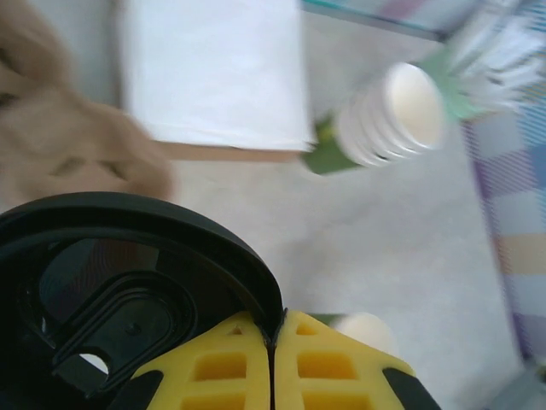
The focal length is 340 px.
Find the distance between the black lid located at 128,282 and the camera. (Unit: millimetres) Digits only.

95

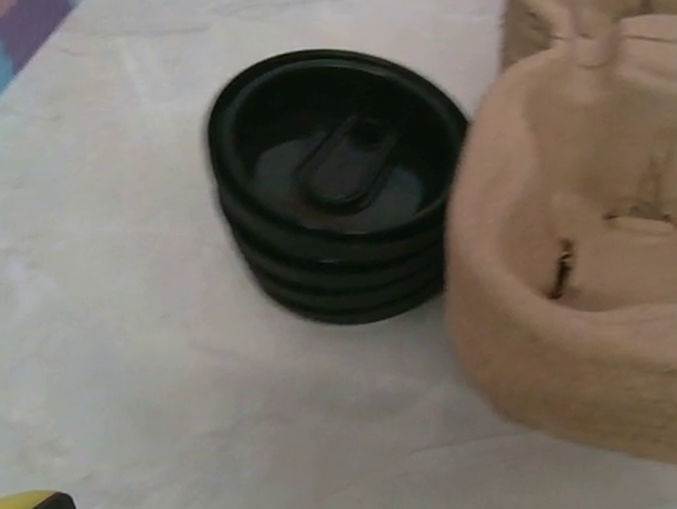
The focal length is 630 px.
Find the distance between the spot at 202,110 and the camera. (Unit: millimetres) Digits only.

323

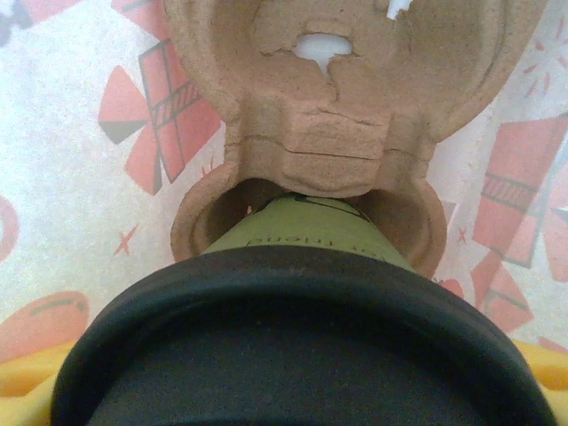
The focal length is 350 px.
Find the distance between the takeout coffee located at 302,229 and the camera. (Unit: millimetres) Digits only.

78

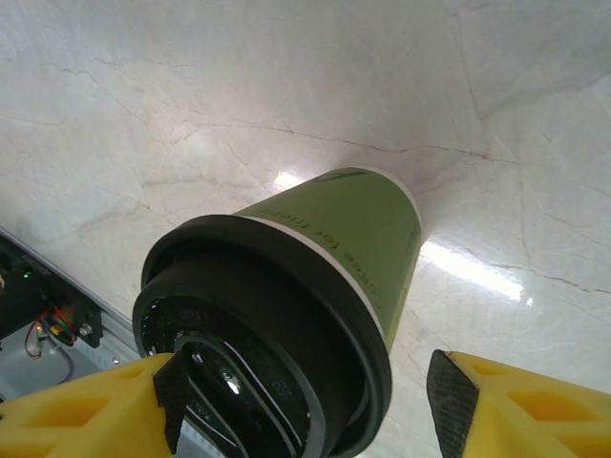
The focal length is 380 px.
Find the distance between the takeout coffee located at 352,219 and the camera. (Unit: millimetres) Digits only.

126

